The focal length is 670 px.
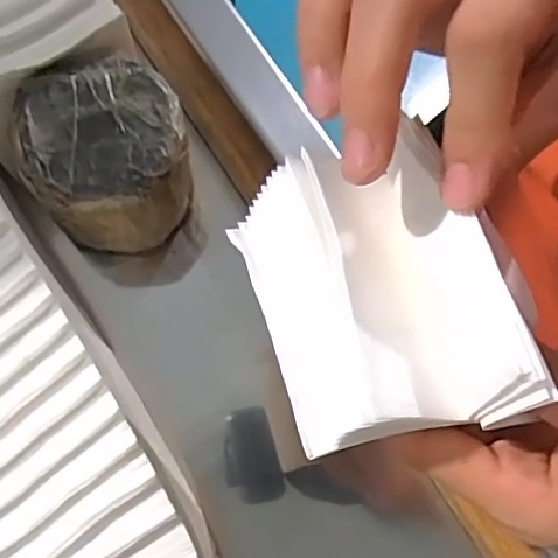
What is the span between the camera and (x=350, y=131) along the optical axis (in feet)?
0.603

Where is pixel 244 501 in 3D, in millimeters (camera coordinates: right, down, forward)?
(-39, 243, 720)

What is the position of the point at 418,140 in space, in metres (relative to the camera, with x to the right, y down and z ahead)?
(0.042, -0.042, 0.208)

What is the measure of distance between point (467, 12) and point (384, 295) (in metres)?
0.086

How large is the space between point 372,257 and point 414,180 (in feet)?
0.091

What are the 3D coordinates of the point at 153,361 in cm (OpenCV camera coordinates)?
(-13.9, 9.2, 72.9)

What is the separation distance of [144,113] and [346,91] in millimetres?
178

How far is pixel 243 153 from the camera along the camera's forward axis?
380mm

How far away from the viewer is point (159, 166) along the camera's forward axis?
1.071 ft

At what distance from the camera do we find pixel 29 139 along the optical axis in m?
0.325

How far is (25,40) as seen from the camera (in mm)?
326

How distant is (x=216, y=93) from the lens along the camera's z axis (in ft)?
1.275

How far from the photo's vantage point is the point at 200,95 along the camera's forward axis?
1.268ft

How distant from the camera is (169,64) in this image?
39.3cm

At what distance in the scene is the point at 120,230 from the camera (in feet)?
1.148
